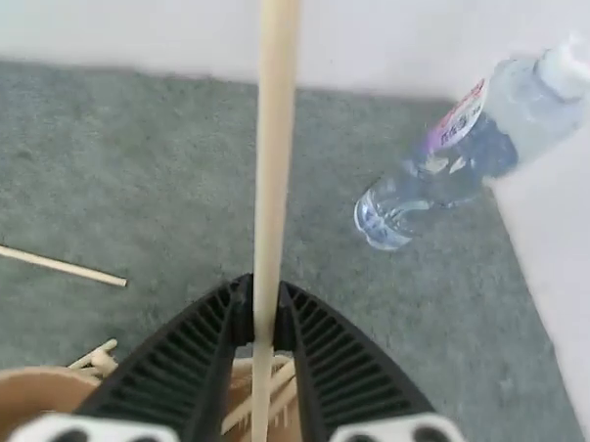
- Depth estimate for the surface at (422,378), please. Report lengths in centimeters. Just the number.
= 39.8
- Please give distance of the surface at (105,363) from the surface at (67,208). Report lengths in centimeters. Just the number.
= 12.9
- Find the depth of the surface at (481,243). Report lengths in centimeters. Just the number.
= 47.6
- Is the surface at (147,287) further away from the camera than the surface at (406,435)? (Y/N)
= Y
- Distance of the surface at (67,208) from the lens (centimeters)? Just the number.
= 35.8
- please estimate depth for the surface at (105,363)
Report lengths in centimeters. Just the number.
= 31.1
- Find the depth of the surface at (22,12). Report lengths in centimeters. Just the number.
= 38.1
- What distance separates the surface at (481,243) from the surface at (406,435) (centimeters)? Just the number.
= 44.2
